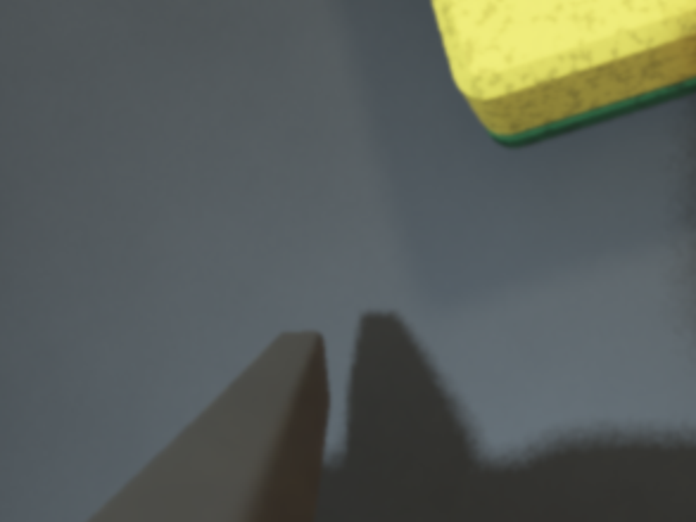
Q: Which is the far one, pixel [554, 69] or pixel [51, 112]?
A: Pixel [51, 112]
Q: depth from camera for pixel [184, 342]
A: 6.5 inches
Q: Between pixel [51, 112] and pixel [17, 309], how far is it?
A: 1.1 inches
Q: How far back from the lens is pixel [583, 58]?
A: 5.2 inches
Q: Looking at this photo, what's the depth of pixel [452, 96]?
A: 6.3 inches
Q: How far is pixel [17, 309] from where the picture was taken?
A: 6.8 inches
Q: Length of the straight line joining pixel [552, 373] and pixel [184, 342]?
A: 1.9 inches
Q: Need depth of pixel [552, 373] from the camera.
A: 6.0 inches
